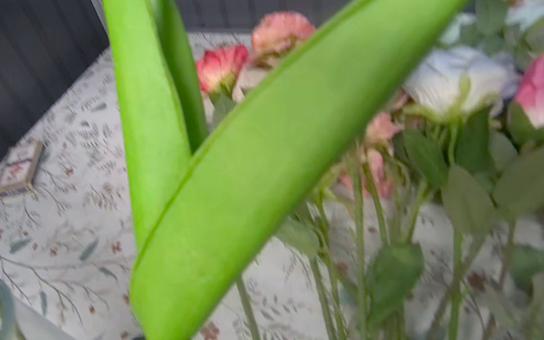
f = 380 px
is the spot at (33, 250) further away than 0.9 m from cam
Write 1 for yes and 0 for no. 0
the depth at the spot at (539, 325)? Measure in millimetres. 314 mm
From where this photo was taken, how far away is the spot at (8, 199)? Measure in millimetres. 481 mm
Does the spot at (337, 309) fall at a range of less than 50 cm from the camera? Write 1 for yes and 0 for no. 1
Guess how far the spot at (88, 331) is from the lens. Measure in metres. 0.354 m
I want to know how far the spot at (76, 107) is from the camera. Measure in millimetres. 599 mm
